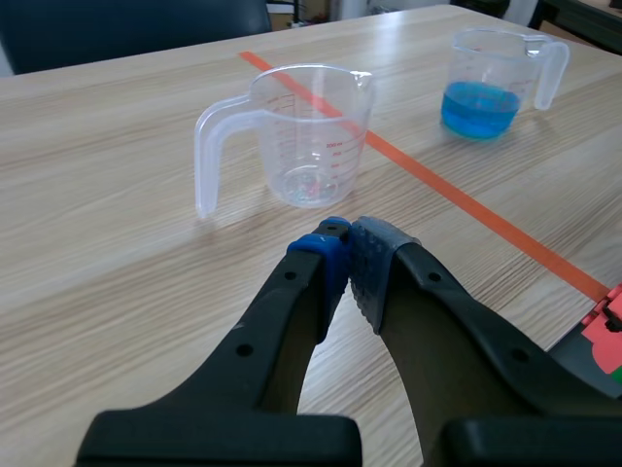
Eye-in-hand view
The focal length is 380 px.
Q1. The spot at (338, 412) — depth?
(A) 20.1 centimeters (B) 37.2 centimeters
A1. (A)

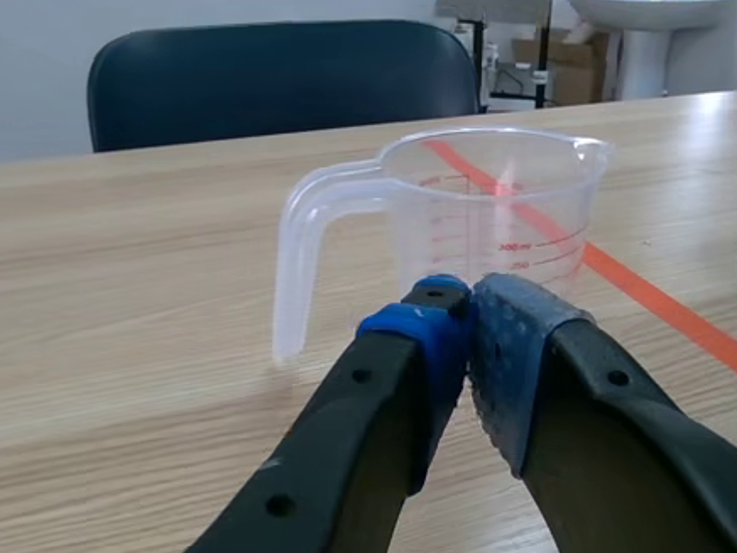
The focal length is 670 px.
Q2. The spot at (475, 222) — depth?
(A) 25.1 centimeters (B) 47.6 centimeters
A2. (A)

